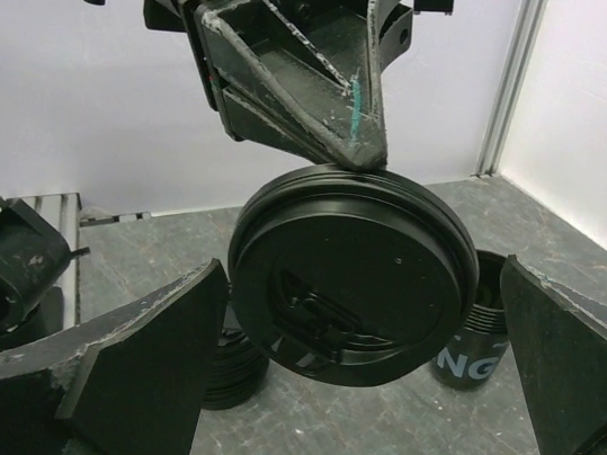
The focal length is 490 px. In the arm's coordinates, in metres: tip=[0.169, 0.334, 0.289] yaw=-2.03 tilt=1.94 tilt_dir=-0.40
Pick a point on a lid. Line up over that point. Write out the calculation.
Lid: pixel (351, 257)
Where the gripper would land: (362, 271)
Offset right in the picture: about -0.004 m
Offset up in the picture: about 0.001 m
Picture right, in the arm's axes = (cos(yaw), sin(yaw)) = (cos(-2.03), sin(-2.03)) = (-0.443, -0.896)
Picture up, in the arm's axes = (-sin(yaw), cos(yaw)) = (0.896, -0.443)
Move = offset right * picture right + offset up * picture up = -0.004 * (-0.443, -0.896) + 0.001 * (0.896, -0.443) = (0.003, 0.003) m
Target = tip + move = (0.169, 0.334) + (0.003, 0.003) = (0.172, 0.337) m
Length of the move = sqrt(0.003^2 + 0.003^2) = 0.004 m
Lined up before moving (within 0.02 m)? 0.004 < 0.02, so yes
